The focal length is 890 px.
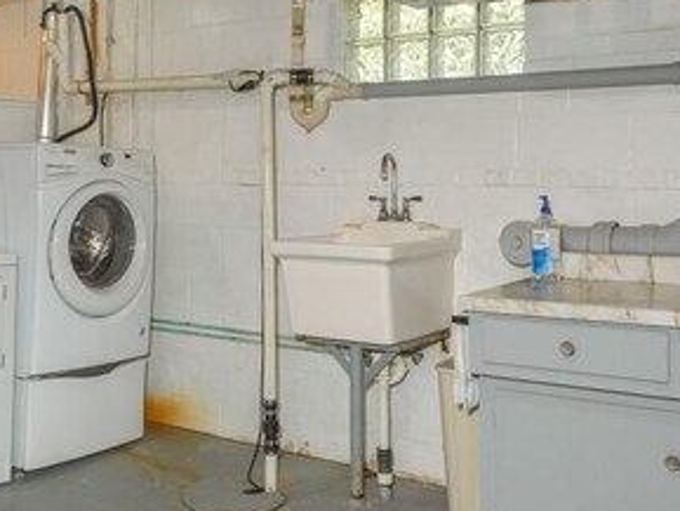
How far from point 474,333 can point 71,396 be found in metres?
1.90

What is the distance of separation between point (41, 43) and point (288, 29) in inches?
56.9

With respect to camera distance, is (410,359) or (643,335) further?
(410,359)

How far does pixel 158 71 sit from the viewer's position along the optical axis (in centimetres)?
446

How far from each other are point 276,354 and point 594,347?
4.97 ft

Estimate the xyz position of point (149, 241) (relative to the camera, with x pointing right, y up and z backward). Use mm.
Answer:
(-898, 68, -4126)

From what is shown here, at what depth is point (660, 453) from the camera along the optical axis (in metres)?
2.54

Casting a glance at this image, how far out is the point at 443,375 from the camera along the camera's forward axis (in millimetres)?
3331

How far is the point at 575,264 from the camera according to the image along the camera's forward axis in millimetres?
3279

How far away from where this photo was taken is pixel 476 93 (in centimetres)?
349

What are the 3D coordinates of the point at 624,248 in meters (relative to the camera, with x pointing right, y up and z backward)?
(0.96, 0.03, -3.12)

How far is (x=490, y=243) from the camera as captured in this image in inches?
140

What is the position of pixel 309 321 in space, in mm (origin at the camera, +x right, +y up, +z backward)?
(-119, -242, -3363)

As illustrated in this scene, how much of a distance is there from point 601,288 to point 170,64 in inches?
97.2

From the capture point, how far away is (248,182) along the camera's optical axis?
13.7ft

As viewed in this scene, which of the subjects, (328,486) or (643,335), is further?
(328,486)

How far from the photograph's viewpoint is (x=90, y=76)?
4.51 meters

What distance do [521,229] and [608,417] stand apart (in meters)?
0.91

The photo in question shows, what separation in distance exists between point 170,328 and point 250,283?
1.85ft

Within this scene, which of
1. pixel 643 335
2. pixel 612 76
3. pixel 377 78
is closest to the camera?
pixel 643 335

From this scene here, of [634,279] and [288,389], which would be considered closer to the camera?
[634,279]

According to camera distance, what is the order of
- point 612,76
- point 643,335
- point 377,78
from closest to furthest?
point 643,335 → point 612,76 → point 377,78

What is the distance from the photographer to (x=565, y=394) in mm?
2662
